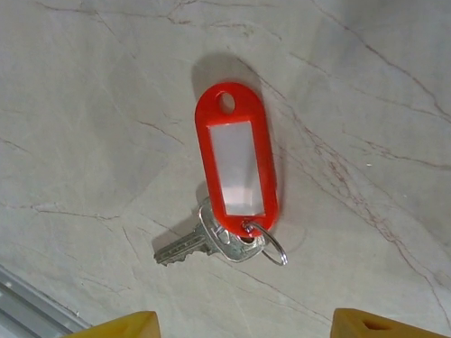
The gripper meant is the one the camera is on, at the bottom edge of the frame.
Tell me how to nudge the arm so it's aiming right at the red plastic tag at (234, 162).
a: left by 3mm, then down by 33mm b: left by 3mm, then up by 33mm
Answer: b: left by 3mm, then up by 33mm
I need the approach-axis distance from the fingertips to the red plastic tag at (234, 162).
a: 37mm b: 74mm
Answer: a: 37mm
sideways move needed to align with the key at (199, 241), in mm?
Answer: left by 16mm
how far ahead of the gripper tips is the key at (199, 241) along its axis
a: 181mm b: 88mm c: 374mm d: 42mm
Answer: d: 42mm
